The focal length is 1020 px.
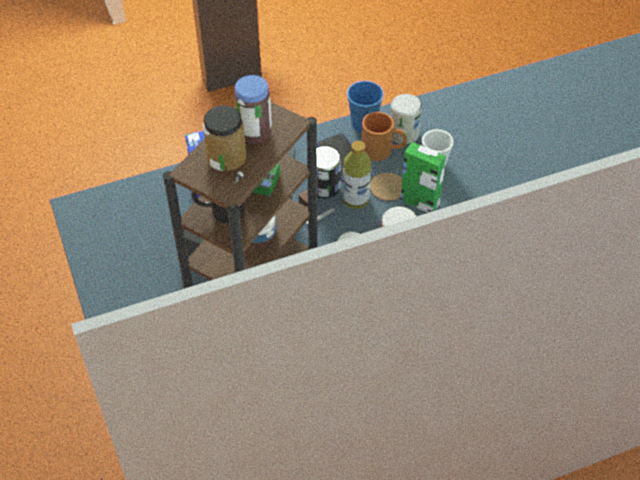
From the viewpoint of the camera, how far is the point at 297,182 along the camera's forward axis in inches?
82.53

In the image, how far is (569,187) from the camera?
1725 millimetres

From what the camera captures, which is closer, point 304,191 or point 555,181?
point 555,181

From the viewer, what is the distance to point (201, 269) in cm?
213.3

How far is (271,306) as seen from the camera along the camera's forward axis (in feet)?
5.444

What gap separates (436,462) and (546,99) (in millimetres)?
975

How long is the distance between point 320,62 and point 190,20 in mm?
568

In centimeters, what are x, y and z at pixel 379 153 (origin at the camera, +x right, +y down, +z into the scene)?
(14.6, -21.2, 250.4)

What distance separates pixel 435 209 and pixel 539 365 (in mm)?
449

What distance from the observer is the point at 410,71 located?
3.847m

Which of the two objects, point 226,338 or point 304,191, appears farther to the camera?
point 304,191

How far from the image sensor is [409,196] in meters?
2.417

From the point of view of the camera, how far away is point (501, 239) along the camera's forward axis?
1.770 metres

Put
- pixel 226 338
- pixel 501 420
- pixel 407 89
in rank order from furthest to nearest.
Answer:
pixel 407 89 > pixel 501 420 > pixel 226 338

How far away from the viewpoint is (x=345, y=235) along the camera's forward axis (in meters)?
2.357

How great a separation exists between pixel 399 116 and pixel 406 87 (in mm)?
1344

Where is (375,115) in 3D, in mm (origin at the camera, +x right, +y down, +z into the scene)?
(136, -305, 2500)
